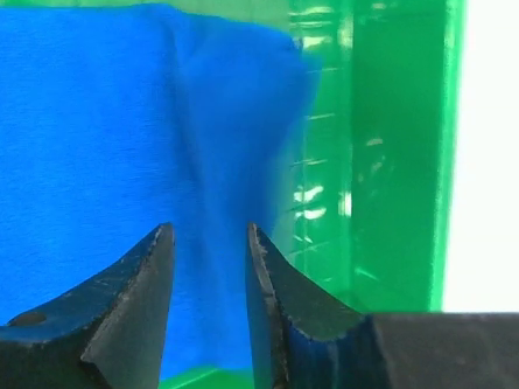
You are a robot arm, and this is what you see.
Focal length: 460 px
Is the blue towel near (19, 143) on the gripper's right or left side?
left
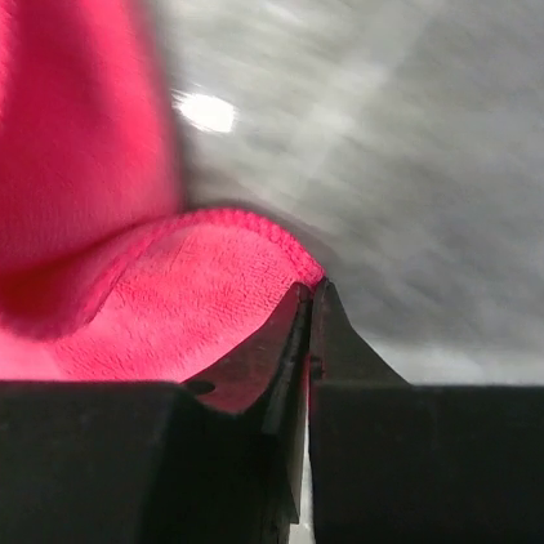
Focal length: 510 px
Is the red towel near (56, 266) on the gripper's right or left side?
left
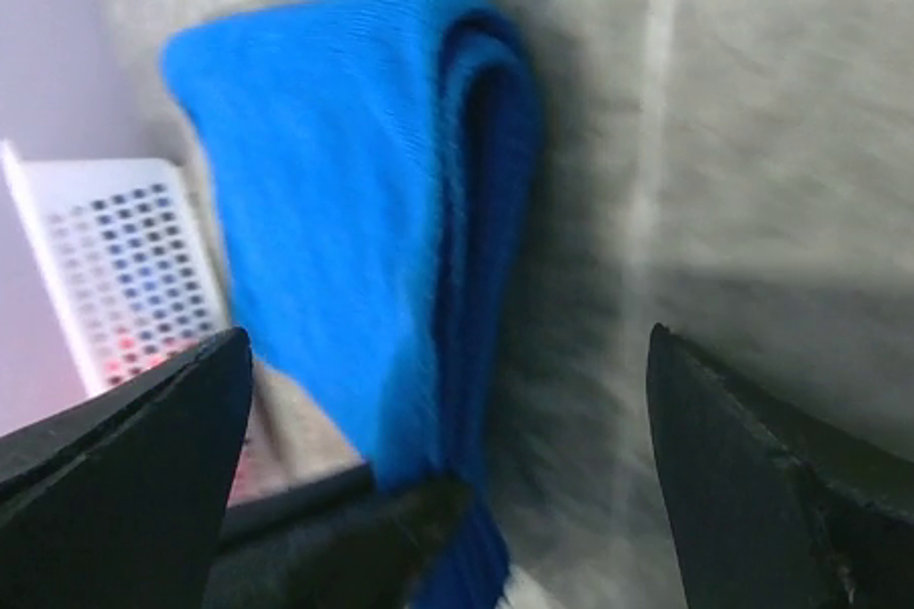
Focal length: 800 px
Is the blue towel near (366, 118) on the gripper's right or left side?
left
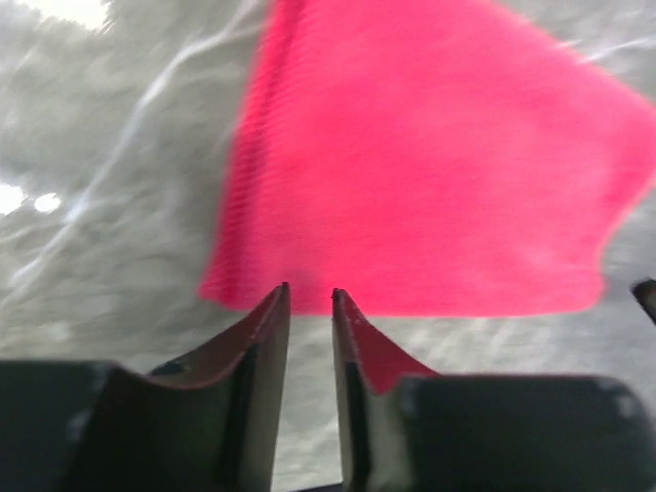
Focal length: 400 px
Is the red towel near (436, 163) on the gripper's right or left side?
right
